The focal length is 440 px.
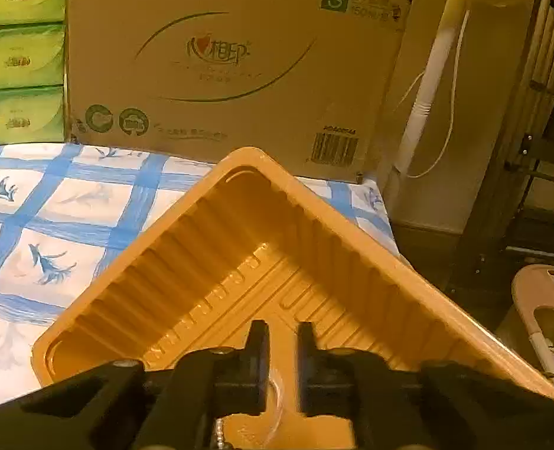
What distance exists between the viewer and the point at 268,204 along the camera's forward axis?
287 mm

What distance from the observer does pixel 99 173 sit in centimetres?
49.2

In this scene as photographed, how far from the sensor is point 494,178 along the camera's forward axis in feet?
2.881

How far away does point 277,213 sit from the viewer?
284 millimetres

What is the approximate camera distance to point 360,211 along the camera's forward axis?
0.524 metres

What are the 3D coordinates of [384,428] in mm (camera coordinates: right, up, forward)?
(18, -34, 67)

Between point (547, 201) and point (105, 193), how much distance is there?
3.282 feet

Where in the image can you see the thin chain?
(220, 431)

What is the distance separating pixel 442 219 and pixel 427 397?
1.250 meters

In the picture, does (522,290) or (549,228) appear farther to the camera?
(549,228)

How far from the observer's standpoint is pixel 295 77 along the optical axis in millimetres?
486

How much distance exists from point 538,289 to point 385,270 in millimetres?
825

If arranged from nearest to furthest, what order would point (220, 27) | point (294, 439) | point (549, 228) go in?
1. point (294, 439)
2. point (220, 27)
3. point (549, 228)

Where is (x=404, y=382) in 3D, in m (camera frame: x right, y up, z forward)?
(0.027, -0.034, 0.087)

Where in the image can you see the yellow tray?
(204,257)

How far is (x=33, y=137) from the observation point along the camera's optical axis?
1.692ft

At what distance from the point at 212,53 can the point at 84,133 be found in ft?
0.673

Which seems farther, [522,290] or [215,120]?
[522,290]

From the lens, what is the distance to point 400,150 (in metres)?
0.909
